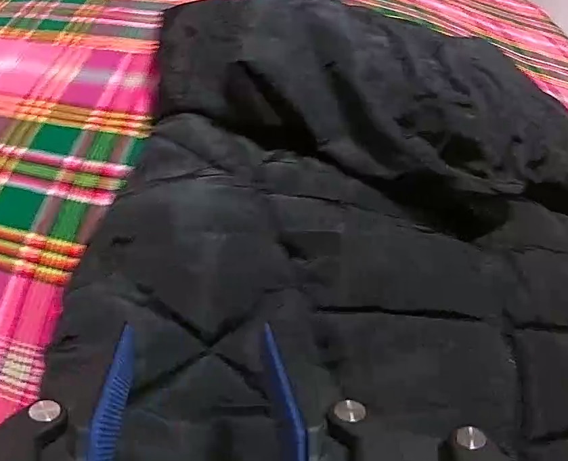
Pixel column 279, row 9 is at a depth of 0.31 m.
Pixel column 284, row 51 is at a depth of 0.29 m.
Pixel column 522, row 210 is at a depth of 0.30 m.
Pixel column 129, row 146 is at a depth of 0.28 m.
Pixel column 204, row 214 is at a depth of 0.21 m.
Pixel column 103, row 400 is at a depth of 0.07 m.
